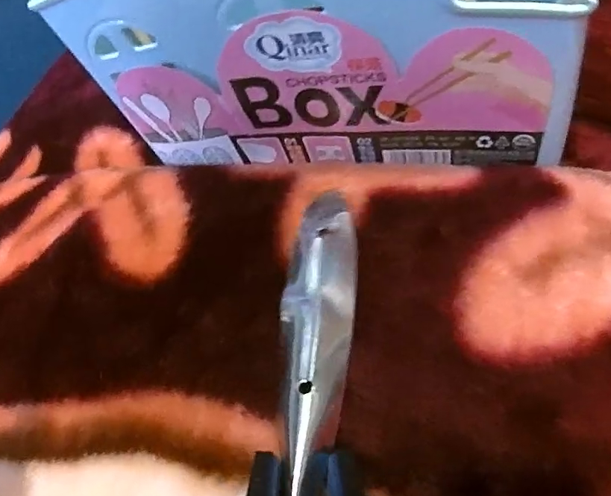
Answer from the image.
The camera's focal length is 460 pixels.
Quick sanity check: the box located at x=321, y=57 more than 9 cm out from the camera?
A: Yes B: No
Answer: A: Yes
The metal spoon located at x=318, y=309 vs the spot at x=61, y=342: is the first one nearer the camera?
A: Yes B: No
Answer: A: Yes
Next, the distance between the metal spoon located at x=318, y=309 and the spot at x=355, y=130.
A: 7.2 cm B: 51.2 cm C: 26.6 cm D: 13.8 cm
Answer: A: 7.2 cm
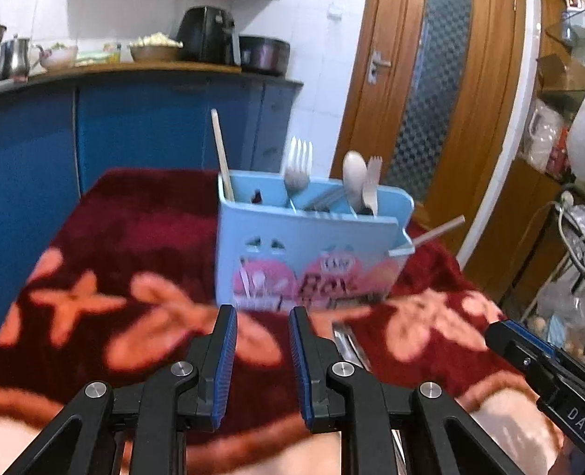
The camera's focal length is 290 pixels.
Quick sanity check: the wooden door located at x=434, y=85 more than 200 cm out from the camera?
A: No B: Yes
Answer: A: No
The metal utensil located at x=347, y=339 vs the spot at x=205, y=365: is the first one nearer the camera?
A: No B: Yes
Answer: A: No
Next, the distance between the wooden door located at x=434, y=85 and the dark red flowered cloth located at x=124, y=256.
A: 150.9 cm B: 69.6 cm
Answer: A: 150.9 cm
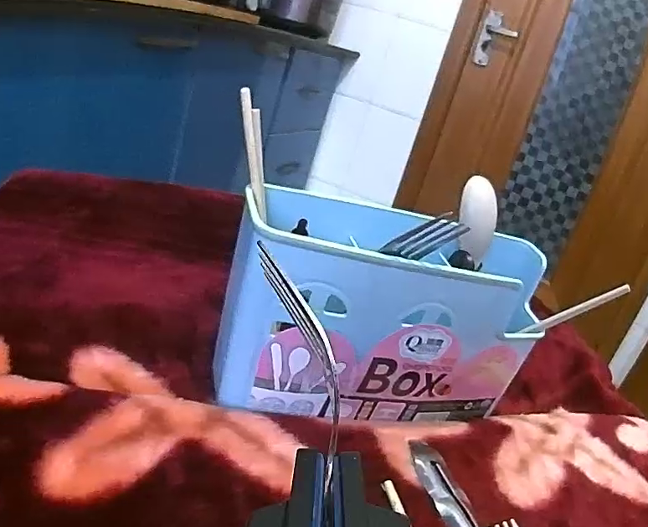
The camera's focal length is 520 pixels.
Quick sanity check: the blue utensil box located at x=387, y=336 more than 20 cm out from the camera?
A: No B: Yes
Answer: B: Yes
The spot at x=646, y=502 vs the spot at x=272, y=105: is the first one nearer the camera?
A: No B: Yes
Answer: B: Yes
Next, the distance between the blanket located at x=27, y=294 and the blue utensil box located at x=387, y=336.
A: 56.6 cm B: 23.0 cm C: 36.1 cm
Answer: B: 23.0 cm
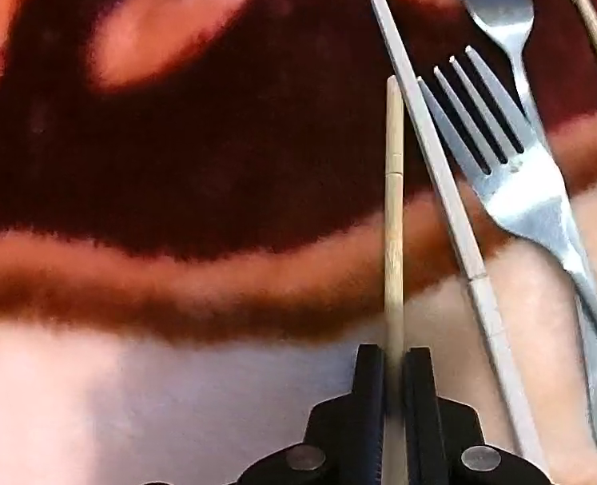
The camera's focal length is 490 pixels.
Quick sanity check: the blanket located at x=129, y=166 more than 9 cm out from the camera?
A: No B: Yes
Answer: B: Yes
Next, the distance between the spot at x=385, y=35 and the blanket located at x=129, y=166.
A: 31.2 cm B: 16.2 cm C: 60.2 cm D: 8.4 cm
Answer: D: 8.4 cm
